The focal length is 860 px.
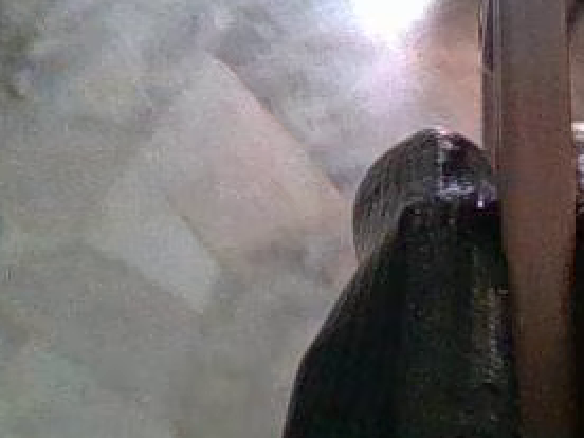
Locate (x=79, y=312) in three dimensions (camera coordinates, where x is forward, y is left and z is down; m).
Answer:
(0.966, 0.215, 0.093)

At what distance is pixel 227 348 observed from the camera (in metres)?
0.97

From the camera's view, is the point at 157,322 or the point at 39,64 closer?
the point at 157,322

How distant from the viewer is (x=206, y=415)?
36.30 inches

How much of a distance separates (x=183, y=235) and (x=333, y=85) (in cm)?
37.9

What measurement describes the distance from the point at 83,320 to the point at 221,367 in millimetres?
149

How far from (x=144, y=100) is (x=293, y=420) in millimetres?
1149

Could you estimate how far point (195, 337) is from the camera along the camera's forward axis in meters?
0.97

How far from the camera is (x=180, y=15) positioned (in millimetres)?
1322

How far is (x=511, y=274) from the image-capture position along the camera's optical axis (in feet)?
0.23

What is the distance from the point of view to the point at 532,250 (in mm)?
70

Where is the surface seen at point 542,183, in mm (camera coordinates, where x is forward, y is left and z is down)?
(72, -21, -3)

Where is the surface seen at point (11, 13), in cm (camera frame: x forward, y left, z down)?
(123.8, 38.1, -28.5)

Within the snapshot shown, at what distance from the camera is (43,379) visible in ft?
3.02

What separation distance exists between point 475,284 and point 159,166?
1069 millimetres

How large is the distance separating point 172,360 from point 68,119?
0.36 m

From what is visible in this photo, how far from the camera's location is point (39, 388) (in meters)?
0.92

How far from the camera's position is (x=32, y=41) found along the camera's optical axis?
3.979ft

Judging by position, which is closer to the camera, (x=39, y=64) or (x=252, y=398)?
(x=252, y=398)
